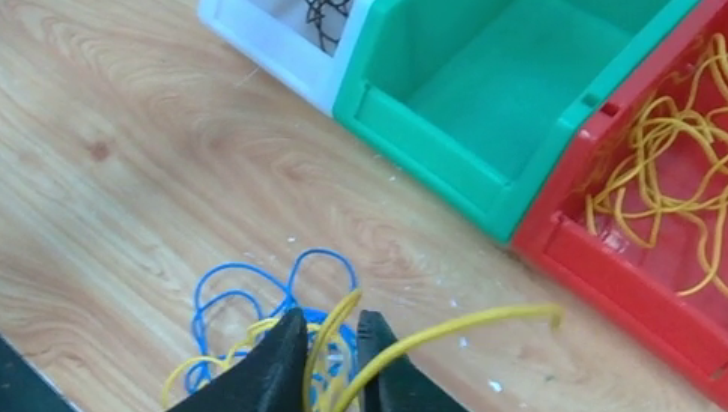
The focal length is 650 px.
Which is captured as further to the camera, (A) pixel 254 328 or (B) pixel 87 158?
(B) pixel 87 158

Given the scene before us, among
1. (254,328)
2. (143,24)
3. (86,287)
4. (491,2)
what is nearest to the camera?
(254,328)

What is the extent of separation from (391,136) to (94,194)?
18.6 cm

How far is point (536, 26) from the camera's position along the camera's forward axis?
1.342 ft

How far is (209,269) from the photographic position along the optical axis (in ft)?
1.167

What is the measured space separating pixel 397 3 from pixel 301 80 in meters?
0.072

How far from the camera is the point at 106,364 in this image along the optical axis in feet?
1.100

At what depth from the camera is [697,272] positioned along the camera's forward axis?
0.317 m

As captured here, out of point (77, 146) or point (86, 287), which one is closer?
point (86, 287)

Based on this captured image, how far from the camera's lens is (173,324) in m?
0.342

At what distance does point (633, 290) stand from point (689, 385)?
6.0 centimetres

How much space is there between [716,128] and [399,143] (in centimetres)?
16.2

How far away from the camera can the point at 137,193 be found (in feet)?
1.267

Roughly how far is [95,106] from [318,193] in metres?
0.168

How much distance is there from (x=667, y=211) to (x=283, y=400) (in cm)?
28.1

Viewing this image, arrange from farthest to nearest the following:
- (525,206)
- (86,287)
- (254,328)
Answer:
(86,287)
(254,328)
(525,206)

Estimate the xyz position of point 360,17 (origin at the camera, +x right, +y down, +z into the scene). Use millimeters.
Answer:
(-2, -96, 335)

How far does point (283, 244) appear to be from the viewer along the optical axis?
0.358m

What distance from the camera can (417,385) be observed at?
9.7 centimetres

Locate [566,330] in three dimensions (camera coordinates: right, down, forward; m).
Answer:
(0.100, 0.062, 0.317)

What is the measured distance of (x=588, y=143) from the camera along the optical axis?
278 millimetres

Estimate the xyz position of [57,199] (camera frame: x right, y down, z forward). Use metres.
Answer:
(-0.186, -0.004, 0.391)
